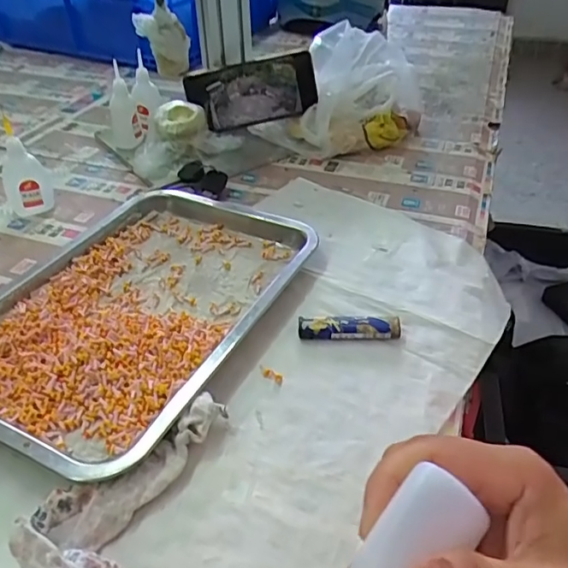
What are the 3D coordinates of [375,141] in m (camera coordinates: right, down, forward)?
(0.115, -0.178, 0.686)

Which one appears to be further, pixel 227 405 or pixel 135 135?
pixel 135 135

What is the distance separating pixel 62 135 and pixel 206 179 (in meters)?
0.27

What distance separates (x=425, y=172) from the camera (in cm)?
65.6

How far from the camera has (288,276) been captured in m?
0.48

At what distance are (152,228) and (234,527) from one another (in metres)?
0.33

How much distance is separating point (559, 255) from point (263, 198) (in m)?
0.48

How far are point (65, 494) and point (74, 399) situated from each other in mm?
80

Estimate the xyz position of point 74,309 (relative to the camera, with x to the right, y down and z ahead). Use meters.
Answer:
(-0.175, 0.021, 0.458)

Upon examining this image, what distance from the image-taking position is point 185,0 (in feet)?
2.77

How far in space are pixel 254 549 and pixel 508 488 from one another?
0.515 feet

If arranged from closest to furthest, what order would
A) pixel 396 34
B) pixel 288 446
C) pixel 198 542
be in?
1. pixel 198 542
2. pixel 288 446
3. pixel 396 34

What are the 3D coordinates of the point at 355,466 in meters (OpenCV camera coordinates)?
(0.046, 0.117, 0.350)

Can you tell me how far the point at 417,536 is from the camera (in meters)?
0.20

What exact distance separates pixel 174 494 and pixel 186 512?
0.01 m

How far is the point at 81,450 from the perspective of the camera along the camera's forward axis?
0.36 metres

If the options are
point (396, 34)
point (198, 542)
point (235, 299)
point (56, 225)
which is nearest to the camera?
point (198, 542)

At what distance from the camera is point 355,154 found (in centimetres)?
68.6

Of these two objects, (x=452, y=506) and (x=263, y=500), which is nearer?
(x=452, y=506)

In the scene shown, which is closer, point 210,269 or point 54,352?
point 54,352

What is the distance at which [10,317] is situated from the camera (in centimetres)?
44.5

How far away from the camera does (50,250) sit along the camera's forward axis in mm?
542

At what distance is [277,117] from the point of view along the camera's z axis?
2.354ft
